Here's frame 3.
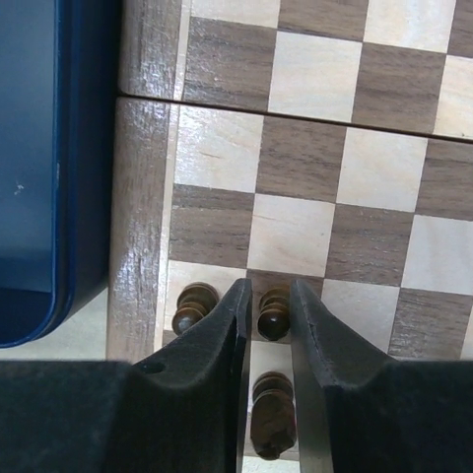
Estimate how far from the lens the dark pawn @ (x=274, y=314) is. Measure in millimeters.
approx. 151 mm

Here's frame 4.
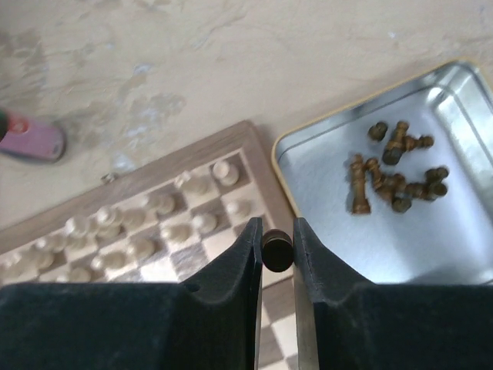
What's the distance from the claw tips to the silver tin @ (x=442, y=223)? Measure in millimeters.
approx. 208 mm

